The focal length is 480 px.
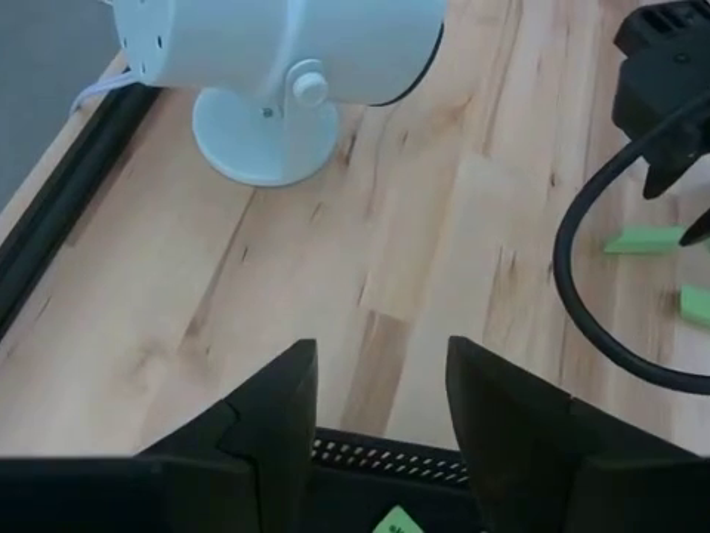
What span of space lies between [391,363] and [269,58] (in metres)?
0.185

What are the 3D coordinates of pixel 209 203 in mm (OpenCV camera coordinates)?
(-99, -43, 323)

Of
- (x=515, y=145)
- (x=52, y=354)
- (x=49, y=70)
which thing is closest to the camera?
(x=52, y=354)

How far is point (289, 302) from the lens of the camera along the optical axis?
30.4cm

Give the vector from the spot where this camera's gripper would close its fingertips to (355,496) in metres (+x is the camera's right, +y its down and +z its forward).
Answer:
(-0.007, 0.105, 0.149)

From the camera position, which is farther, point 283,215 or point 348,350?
point 283,215

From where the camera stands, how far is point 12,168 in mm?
1242

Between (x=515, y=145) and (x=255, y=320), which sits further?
(x=515, y=145)

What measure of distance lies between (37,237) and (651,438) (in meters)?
0.324

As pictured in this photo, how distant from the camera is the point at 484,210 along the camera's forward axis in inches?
13.90

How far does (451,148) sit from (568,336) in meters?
0.161

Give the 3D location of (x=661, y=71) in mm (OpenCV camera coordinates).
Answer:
(138, -88, 219)

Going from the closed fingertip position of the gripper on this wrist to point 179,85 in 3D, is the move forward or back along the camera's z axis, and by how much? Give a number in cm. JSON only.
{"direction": "forward", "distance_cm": 11.0}

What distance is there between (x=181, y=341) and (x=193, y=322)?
0.044 feet

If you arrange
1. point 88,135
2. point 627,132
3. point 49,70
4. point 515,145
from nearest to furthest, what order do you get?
1. point 627,132
2. point 88,135
3. point 515,145
4. point 49,70

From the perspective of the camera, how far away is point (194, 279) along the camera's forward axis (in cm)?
30.1

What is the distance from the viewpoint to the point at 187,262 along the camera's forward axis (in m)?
0.305

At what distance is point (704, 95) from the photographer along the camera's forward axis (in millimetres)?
205

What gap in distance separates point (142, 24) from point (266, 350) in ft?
0.598

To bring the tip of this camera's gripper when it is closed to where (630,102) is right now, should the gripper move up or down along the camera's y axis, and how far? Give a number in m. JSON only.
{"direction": "up", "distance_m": 0.096}

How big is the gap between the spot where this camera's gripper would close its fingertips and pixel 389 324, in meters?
0.200

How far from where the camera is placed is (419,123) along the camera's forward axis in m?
0.376

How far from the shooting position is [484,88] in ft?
1.314

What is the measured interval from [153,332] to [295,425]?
0.237 metres

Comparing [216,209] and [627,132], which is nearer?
[627,132]

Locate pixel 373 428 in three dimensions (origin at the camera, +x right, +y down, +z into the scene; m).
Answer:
(0.011, 0.095, 0.281)

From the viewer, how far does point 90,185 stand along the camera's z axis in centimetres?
30.7
